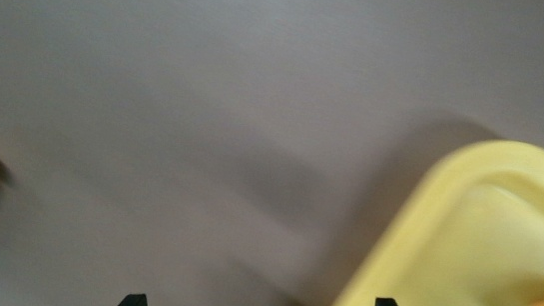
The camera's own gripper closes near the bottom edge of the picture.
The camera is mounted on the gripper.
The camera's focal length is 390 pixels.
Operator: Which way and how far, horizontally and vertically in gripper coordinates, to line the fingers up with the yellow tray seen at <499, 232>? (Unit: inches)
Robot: 4.7 inches to the right; 0.8 inches up
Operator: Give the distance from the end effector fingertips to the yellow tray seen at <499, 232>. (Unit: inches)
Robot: 5.0 inches
